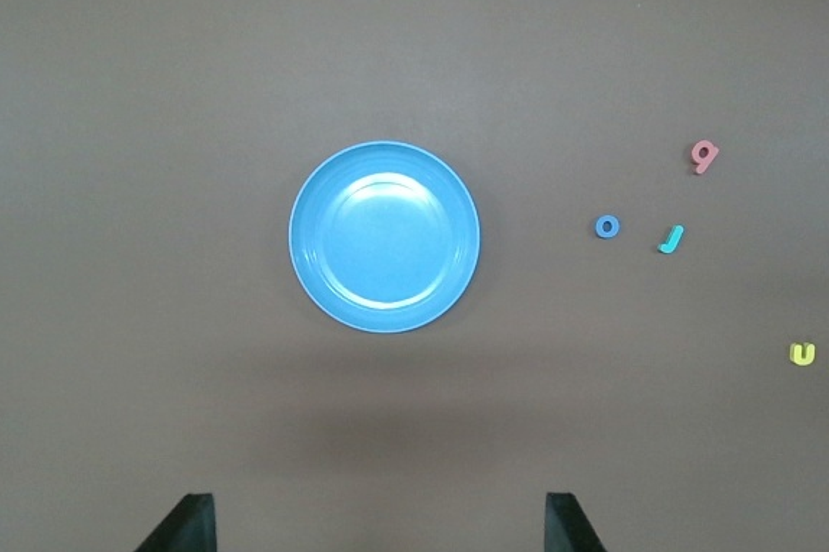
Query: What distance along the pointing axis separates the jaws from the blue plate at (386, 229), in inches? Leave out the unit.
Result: 17.3
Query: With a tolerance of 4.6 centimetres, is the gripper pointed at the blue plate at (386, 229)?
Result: No.
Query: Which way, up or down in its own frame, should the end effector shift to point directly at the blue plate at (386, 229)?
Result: up
